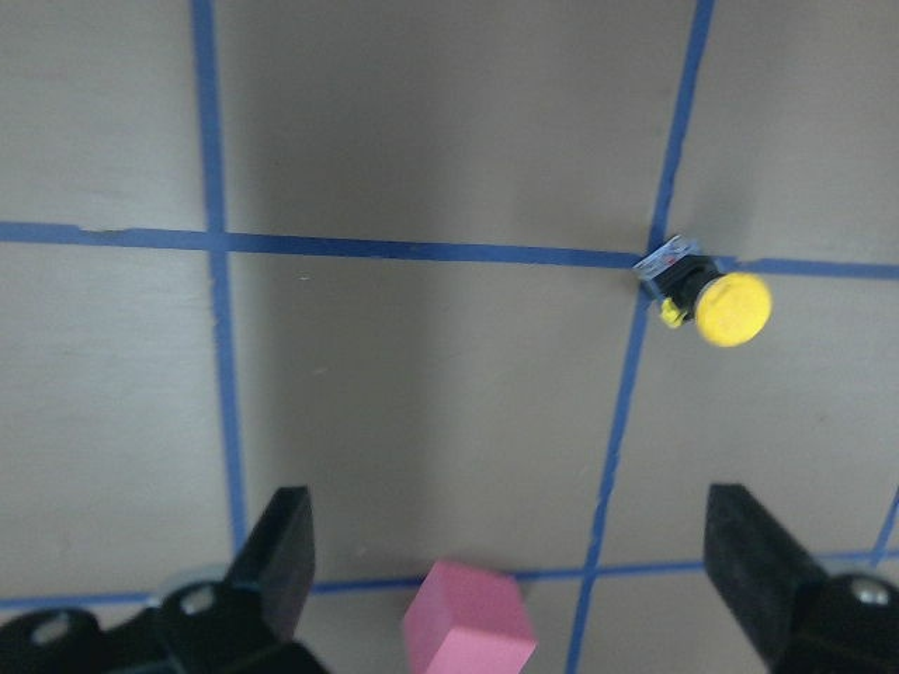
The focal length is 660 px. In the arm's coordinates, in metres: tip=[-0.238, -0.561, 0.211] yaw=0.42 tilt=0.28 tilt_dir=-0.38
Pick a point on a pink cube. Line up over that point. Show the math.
Pink cube: at (467, 625)
Where the gripper would land: (411, 252)
Gap right in the image: about 0.017 m
Gap up in the image: about -0.224 m
Image right, in the arm's axes = (cos(yaw), sin(yaw)) = (cos(0.42), sin(0.42)) = (0.913, 0.408)
Image up, in the arm's axes = (-sin(yaw), cos(yaw)) = (-0.408, 0.913)
Move = gap right * image right + gap up * image up = 0.017 * (0.913, 0.408) + (-0.224) * (-0.408, 0.913) = (0.107, -0.198) m
Goal = tip + move = (-0.238, -0.561) + (0.107, -0.198) = (-0.131, -0.759) m
Distance to move = sqrt(0.107^2 + (-0.198)^2) = 0.225 m
Lined up already (within 0.02 m)? 0.225 >= 0.02, so no
